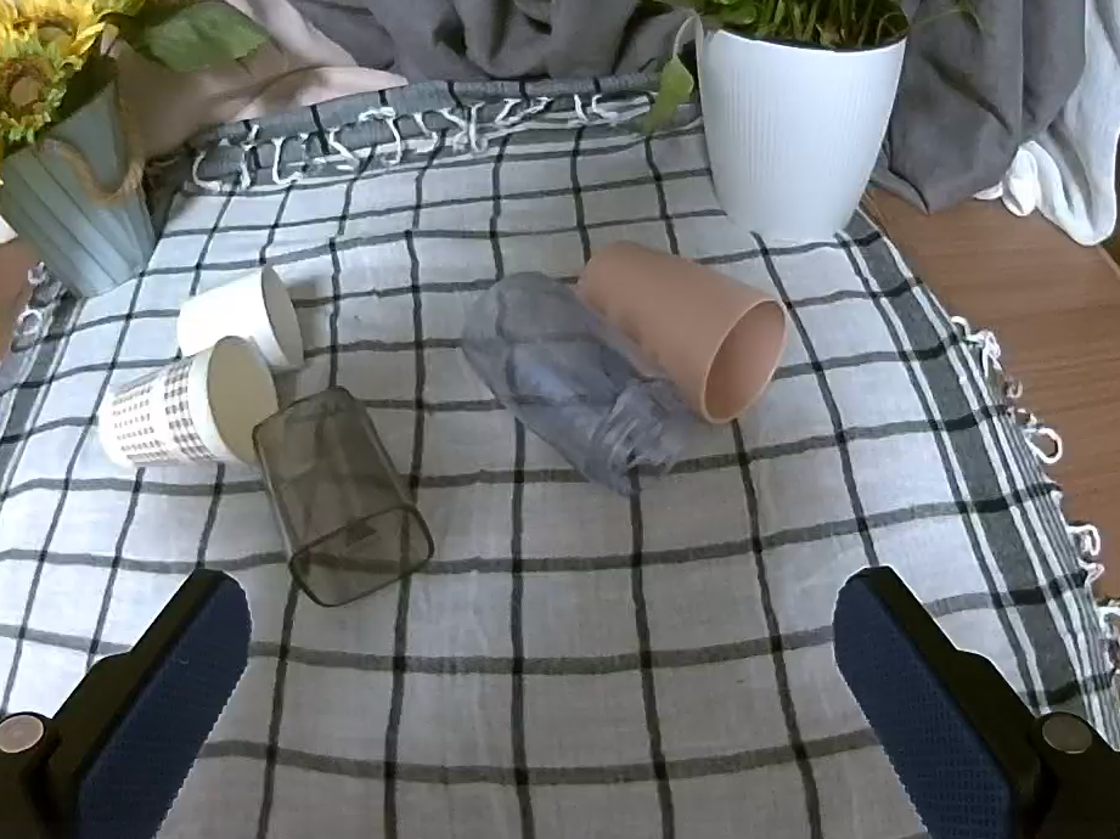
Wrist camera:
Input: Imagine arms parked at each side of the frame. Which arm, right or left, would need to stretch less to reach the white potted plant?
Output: Right.
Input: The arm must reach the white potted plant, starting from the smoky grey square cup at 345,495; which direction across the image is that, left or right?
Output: Right.
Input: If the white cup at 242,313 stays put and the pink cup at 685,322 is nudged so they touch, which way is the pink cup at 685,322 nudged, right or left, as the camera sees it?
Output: Left.
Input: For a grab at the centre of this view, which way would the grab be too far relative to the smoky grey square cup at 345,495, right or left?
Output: Right.
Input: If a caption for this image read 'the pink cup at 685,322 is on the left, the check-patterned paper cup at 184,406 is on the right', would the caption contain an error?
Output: Yes.
